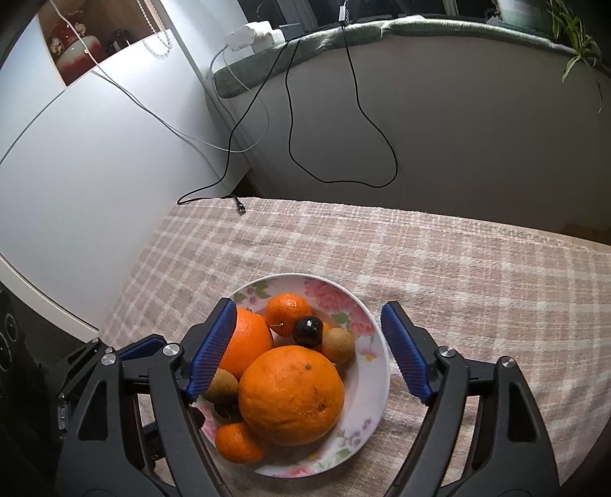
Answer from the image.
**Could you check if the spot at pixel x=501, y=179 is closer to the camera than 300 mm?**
no

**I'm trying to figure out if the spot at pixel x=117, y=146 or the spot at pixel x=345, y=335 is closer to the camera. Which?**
spot at pixel x=345, y=335

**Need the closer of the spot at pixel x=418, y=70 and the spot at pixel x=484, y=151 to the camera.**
spot at pixel x=418, y=70

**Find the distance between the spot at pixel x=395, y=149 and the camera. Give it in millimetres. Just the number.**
457

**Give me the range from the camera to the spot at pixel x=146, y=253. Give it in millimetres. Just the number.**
391

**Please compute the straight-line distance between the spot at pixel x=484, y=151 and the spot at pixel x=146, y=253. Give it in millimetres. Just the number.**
712

